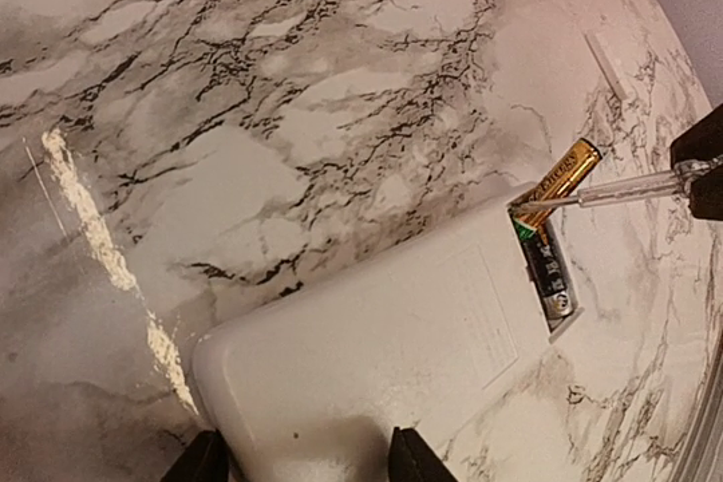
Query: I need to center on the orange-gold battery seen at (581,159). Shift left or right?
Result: From what I can see, right.
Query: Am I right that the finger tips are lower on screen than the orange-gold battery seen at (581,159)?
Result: Yes.
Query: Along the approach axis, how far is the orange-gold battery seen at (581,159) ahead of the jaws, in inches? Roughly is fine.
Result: Around 2 in forward.
